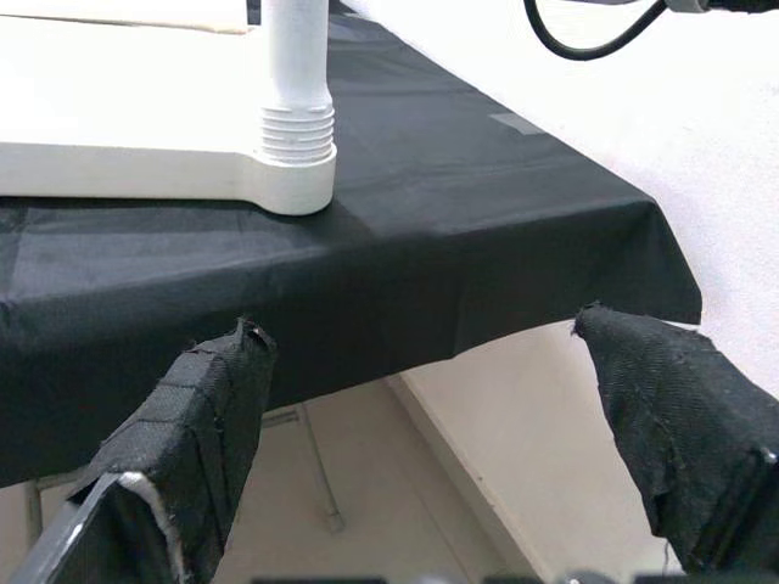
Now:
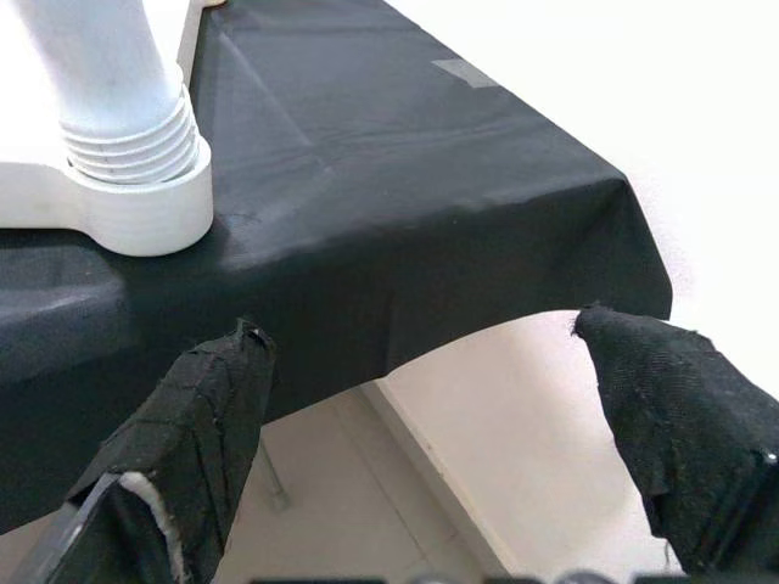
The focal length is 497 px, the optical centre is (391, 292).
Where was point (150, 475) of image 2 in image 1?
on the gripper
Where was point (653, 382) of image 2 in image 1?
on the gripper
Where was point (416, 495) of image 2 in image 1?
[466, 526]
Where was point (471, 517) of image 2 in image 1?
[523, 554]
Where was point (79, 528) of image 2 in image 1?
on the gripper
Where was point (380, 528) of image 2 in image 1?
[429, 557]
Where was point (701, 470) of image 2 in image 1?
on the gripper
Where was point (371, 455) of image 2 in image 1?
[423, 483]
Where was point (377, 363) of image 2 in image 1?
moved
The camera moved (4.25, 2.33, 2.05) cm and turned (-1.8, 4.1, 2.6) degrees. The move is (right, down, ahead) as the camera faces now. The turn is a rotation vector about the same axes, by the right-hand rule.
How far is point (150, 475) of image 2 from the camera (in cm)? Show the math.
Same point in image 1: it moves with the camera, so can't triangulate
Estimated depth ~ 6.1 cm
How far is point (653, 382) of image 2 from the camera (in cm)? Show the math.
Same point in image 1: it moves with the camera, so can't triangulate
Estimated depth ~ 7.9 cm
